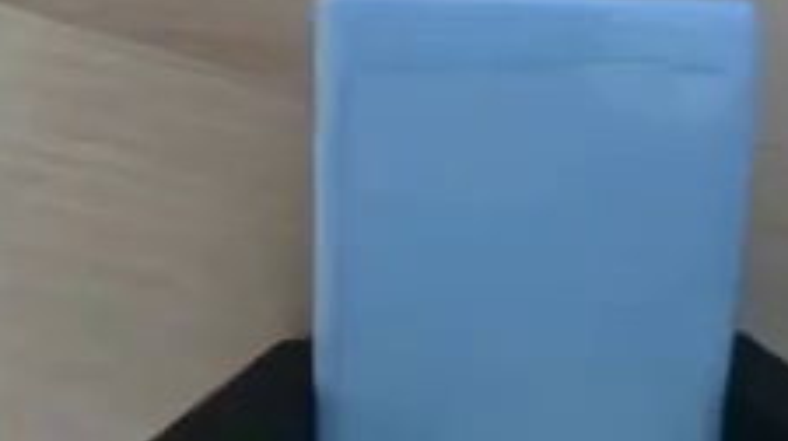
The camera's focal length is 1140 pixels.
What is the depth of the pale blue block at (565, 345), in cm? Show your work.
Physical size ≈ 3.3 cm
Endpoints: (318, 341), (731, 349)
Size in the image = √((731 − 318)² + (349 − 341)²) = 413 px
Distance = focal length × physical size / size in the image = 1140 × 3.3 / 413 = 9.1 cm
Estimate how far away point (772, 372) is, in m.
0.096
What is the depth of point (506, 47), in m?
0.087
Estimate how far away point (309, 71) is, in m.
0.102
